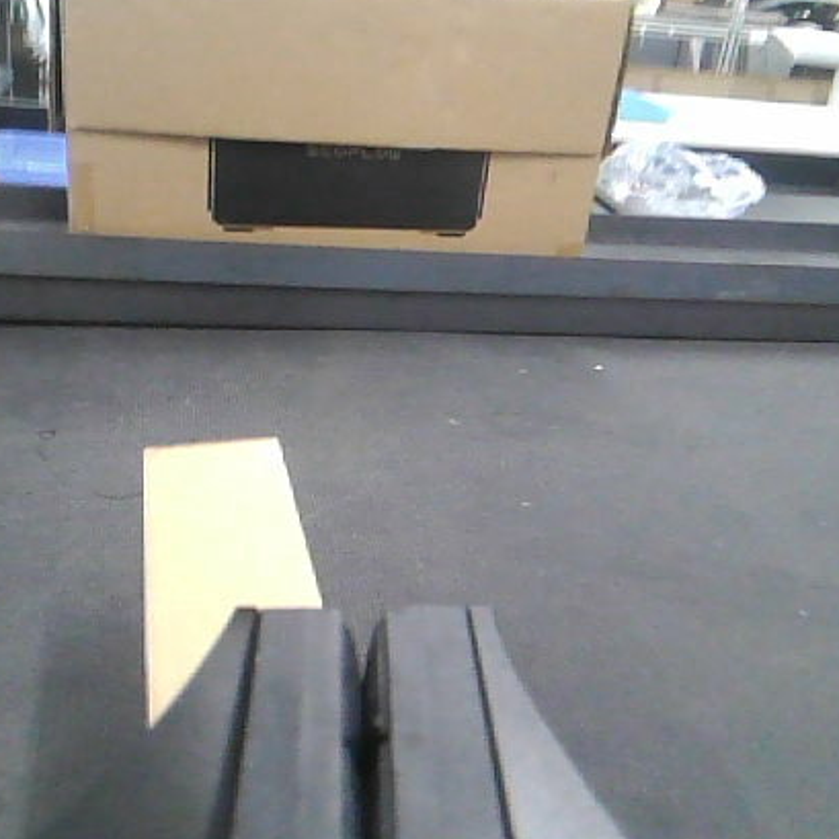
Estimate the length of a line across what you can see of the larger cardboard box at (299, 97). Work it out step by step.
Physical size ≈ 46.8 cm
Edges: (67, 83), (612, 116)
Apparent size = √((612 - 67)² + (116 - 83)²) = 546 px
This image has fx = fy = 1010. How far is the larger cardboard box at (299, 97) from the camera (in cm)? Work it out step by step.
Depth = focal length · physical size / apparent size = 1010 · 46.8 / 546 = 86.6 cm
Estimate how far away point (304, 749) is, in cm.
8.3
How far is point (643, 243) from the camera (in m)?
1.167
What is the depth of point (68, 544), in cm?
59.2
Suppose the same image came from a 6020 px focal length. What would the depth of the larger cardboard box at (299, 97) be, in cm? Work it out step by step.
Depth = focal length · physical size / apparent size = 6020 · 46.8 / 546 = 516.0 cm
